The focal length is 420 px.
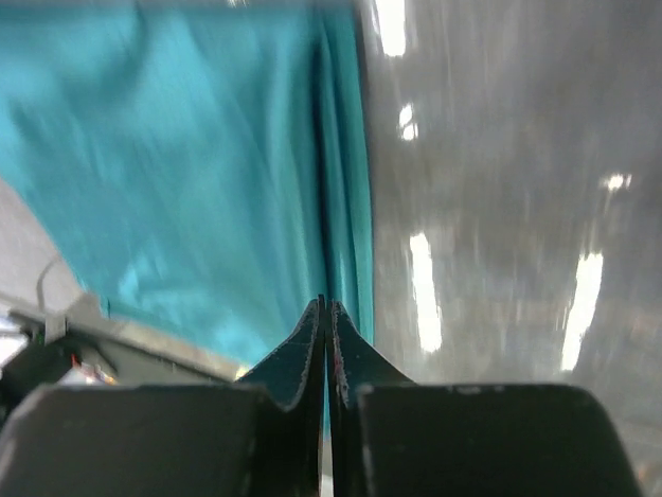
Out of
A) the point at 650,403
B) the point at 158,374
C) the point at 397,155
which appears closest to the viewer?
the point at 397,155

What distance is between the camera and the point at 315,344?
10.0 centimetres

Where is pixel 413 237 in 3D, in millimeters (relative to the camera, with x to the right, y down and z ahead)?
(32, -4, 159)

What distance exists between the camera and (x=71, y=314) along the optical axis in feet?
1.469

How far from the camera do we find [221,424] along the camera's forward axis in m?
0.032

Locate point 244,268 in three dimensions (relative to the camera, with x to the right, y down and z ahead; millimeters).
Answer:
(-47, 11, 226)

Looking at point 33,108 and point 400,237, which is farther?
point 33,108

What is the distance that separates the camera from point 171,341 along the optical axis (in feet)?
1.179

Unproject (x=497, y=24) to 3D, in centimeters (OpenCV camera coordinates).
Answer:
(4.1, -5.5, 10.2)

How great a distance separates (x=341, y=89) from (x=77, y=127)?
15.7 centimetres

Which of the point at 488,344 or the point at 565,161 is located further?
the point at 488,344

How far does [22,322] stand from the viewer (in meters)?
0.542

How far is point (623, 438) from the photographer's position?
0.179 metres

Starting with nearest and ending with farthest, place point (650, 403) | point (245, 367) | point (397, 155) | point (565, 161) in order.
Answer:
point (565, 161) → point (397, 155) → point (650, 403) → point (245, 367)

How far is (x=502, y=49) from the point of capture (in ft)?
0.343

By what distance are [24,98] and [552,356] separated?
28.0 cm

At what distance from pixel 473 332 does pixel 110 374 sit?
19.61 inches

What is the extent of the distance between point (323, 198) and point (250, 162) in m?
0.034

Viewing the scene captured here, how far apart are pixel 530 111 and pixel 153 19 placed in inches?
5.03

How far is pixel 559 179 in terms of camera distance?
119 mm

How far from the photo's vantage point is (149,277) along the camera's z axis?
0.940 ft

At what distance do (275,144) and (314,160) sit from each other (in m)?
0.016

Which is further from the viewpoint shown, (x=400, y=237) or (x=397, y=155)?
(x=400, y=237)
